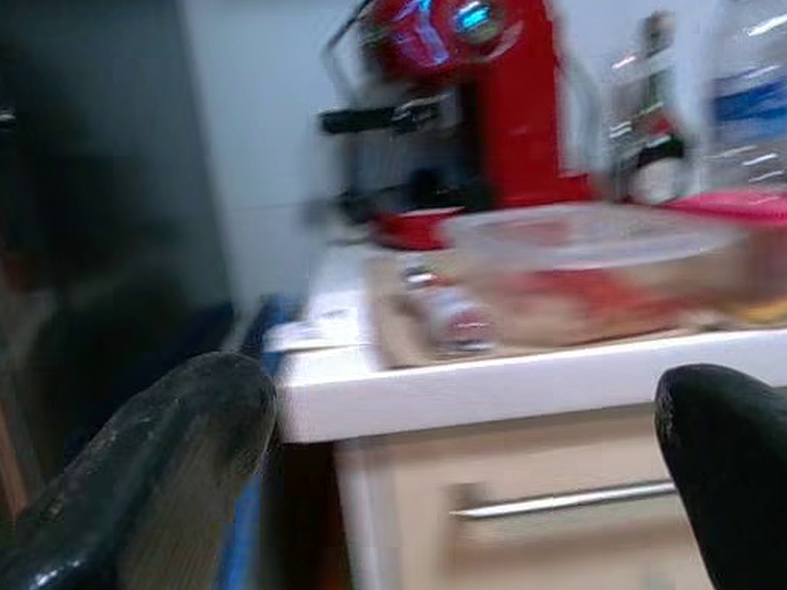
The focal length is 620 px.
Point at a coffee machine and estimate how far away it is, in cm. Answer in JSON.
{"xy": [459, 40], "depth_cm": 64.5}
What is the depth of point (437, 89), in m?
0.710
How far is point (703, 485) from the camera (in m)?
0.087
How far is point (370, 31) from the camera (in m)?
0.679
